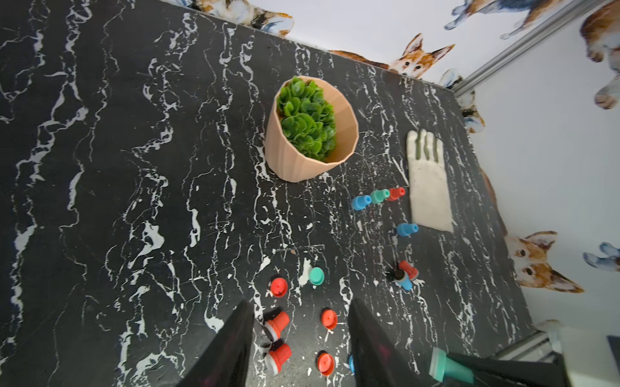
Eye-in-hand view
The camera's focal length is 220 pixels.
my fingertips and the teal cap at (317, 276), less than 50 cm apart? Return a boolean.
True
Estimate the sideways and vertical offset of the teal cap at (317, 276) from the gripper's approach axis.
2.4 cm right; 19.9 cm down
